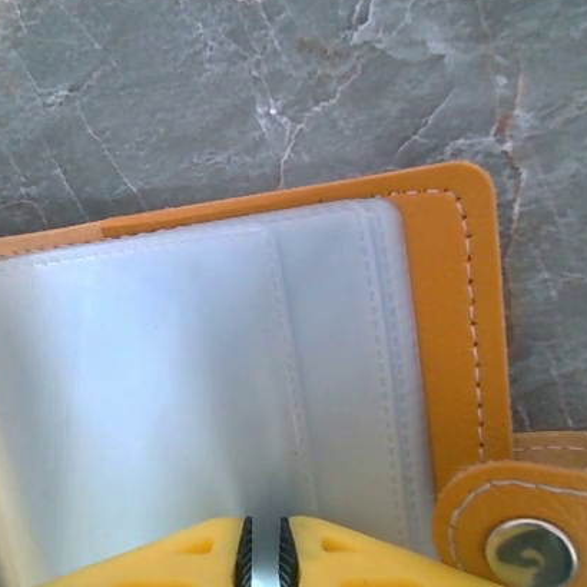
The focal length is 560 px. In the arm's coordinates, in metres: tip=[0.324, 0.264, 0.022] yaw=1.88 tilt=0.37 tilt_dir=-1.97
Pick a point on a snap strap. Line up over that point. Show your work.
Snap strap: pixel (554, 541)
Where the gripper would land: (268, 540)
Offset right in the image ≈ 0.041 m
Offset up in the image ≈ 0.012 m
Image right, in the arm's axes = (cos(yaw), sin(yaw)) = (cos(1.88), sin(1.88)) = (-0.304, 0.953)
Image up, in the arm's axes = (-sin(yaw), cos(yaw)) = (-0.953, -0.304)
Move = offset right × image right + offset up × image up = 0.041 × (-0.304, 0.953) + 0.012 × (-0.953, -0.304) = (-0.024, 0.035) m
Target = tip + move = (0.324, 0.264) + (-0.024, 0.035) = (0.300, 0.299) m
Distance to move = √((-0.024)² + 0.035²) = 0.042 m
Lined up to begin with (within 0.02 m)? 0.042 ≥ 0.02, so no
